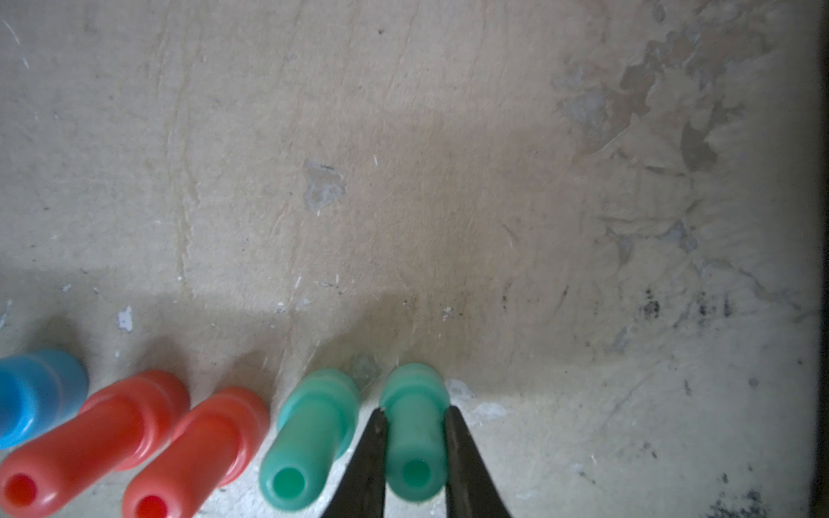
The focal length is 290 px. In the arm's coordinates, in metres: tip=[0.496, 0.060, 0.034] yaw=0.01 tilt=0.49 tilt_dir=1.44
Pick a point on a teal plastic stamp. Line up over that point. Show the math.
Teal plastic stamp: at (415, 467)
Spot straight below the gripper: (414, 423)
Gap right in the image ≈ -0.001 m
Gap up in the image ≈ -0.001 m
Image right, in the arm's axes = (cos(yaw), sin(yaw)) = (cos(0.01), sin(0.01)) = (1.000, 0.010)
Image up, in the arm's axes = (-sin(yaw), cos(yaw)) = (-0.010, 1.000)
Move = gap right × image right + gap up × image up = -0.001 × (1.000, 0.010) + (-0.001) × (-0.010, 1.000) = (-0.001, -0.001) m
Target = tip + move = (0.496, 0.060) + (-0.001, -0.001) = (0.495, 0.059) m
Distance to move = √((-0.001)² + (-0.001)²) = 0.001 m
Lined up already (within 0.02 m)? 0.001 < 0.02, so yes
